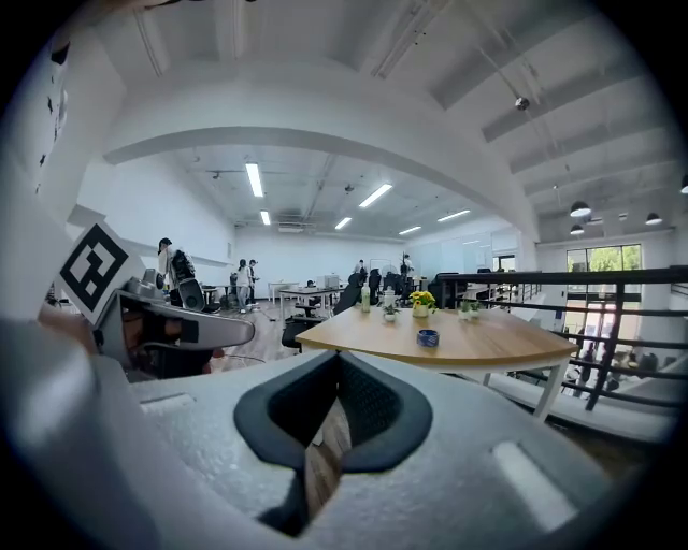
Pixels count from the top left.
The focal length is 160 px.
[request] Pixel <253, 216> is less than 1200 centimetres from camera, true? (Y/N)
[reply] Y.
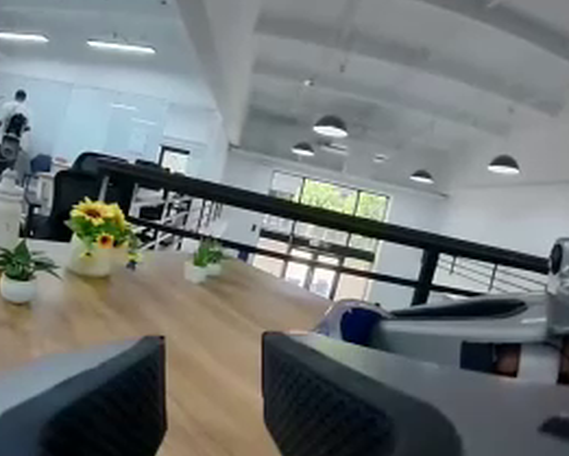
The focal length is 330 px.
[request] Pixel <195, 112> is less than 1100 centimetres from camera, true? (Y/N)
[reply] Y.
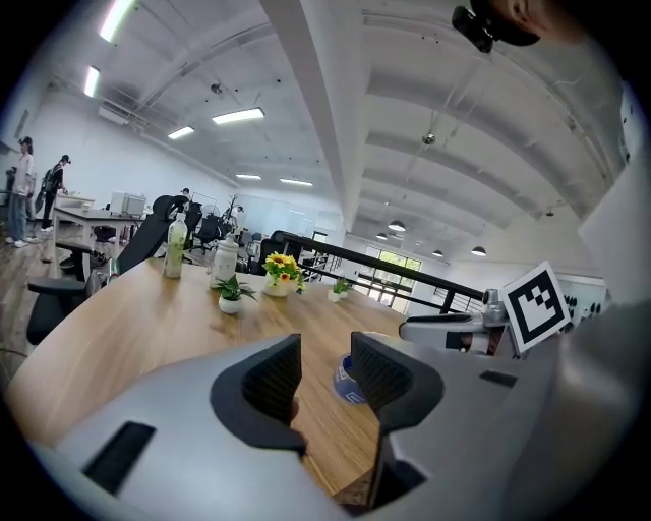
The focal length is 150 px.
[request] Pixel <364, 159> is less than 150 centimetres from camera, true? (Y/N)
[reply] N.
